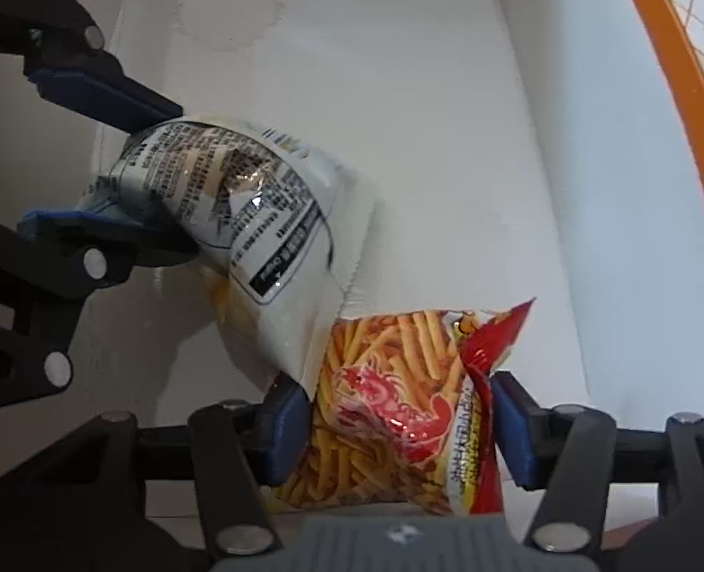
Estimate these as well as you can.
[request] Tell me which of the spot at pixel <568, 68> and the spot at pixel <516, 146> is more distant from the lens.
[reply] The spot at pixel <516, 146>.
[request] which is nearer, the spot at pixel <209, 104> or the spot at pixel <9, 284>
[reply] The spot at pixel <9, 284>.
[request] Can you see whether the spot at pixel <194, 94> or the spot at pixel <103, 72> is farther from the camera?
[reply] The spot at pixel <194, 94>.
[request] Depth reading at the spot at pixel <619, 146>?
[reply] 0.174 meters.
